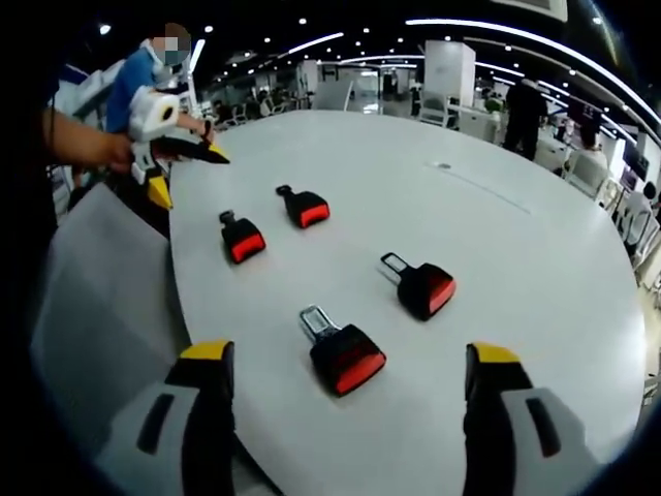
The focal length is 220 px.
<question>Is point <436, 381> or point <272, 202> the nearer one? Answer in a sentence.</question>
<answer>Comparing point <436, 381> with point <272, 202>, the nearer to the camera is point <436, 381>.</answer>
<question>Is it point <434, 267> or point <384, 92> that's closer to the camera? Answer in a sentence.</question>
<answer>In this photo, of point <434, 267> and point <384, 92>, the one closer to the camera is point <434, 267>.</answer>
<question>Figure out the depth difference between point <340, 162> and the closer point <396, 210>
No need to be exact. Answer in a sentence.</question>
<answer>Measured from the camera, point <340, 162> sits behind point <396, 210> by 7 inches.</answer>
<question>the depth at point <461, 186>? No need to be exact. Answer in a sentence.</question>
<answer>Looking through the camera, point <461, 186> is about 16 inches away.</answer>
